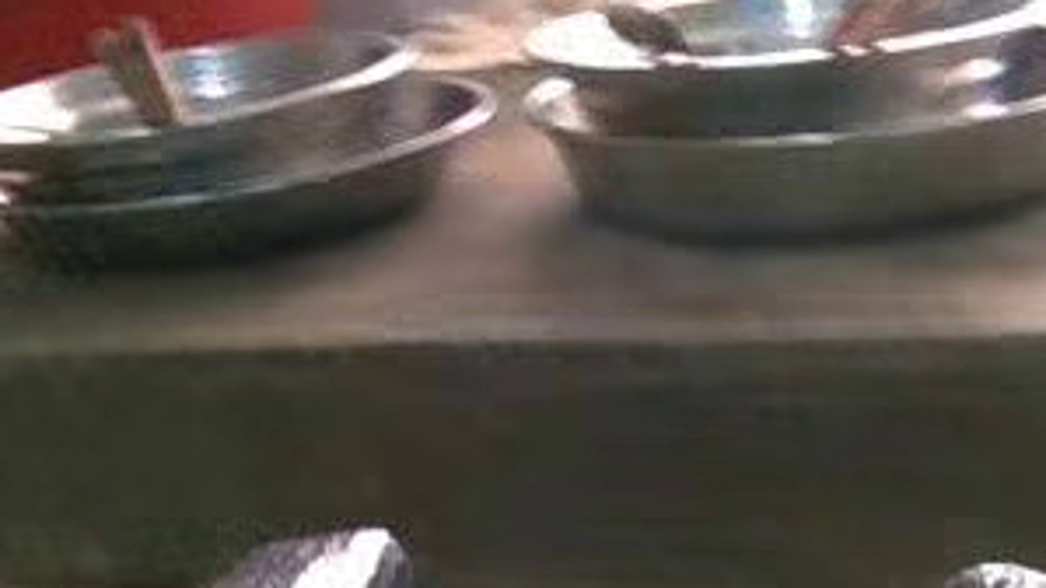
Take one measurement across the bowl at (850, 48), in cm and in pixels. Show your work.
True span ≈ 12.5 cm
Edge pixels: (572, 83), (1031, 26)
Apparent span = √((1031 − 572)² + (83 − 26)²) = 463 px
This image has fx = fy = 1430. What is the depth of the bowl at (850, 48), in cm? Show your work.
Depth = focal length × true span ÷ apparent span = 1430 × 12.5 ÷ 463 = 38.6 cm
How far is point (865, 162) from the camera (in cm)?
36.5
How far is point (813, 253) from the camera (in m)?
0.38
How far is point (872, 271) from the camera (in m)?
0.36
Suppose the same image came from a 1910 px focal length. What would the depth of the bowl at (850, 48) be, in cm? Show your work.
Depth = focal length × true span ÷ apparent span = 1910 × 12.5 ÷ 463 = 51.6 cm
